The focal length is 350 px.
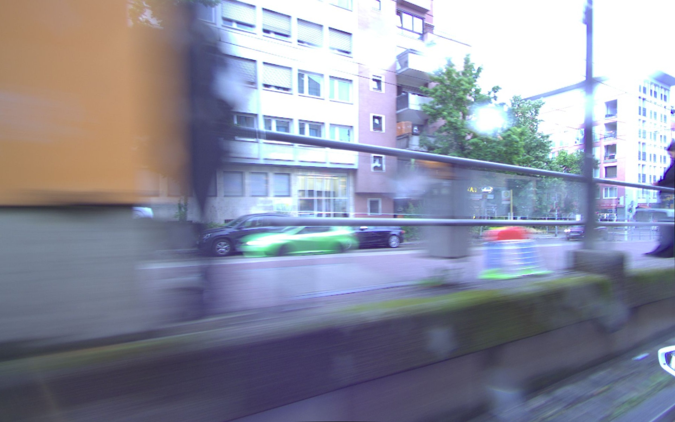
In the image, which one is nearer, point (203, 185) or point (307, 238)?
point (203, 185)

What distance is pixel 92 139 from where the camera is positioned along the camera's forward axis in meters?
1.25

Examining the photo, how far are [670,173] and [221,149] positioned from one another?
6055mm

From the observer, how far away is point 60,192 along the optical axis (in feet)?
3.68

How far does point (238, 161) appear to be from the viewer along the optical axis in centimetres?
174

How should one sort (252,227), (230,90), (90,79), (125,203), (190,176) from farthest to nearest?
(230,90) > (252,227) > (190,176) > (125,203) > (90,79)

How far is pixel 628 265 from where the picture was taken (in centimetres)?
353

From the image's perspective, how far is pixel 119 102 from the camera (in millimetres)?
1295

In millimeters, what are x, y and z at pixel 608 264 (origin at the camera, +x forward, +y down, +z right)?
(3214, 458, 2494)

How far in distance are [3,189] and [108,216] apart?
0.28 meters

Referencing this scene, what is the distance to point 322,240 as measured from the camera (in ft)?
40.4

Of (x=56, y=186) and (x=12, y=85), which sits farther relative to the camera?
(x=56, y=186)

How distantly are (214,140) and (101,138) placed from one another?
0.47 m

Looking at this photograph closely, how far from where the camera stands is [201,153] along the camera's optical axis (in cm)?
148

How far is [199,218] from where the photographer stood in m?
1.60

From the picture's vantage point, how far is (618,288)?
3.37 m

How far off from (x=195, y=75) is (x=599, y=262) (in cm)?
361

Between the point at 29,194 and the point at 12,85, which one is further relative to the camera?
the point at 29,194

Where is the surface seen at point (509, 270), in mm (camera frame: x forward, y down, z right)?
(3151, 502, 1544)

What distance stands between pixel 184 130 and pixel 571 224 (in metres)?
3.40

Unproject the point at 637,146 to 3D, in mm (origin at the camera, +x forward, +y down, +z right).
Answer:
(48001, -8983, 41180)

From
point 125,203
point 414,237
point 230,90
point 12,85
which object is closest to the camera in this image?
point 12,85

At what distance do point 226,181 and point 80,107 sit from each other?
2.16 ft
